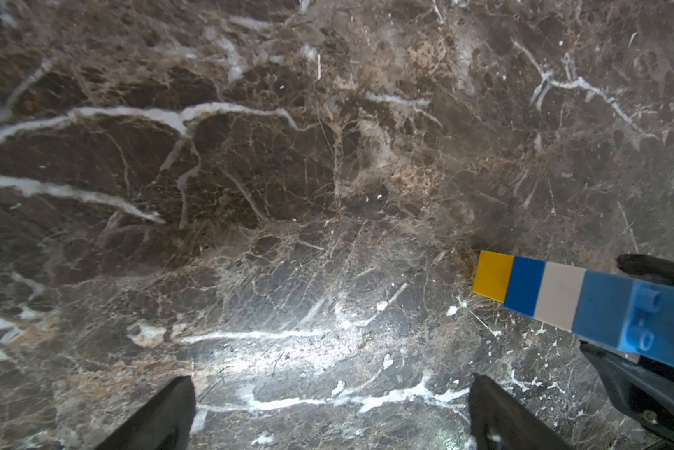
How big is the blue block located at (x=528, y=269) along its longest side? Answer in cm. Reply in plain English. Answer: The longest visible dimension of the blue block located at (x=528, y=269) is 3.2 centimeters.
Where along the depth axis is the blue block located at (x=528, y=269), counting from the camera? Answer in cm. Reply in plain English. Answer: By my estimate, the blue block located at (x=528, y=269) is 16.9 centimeters from the camera.
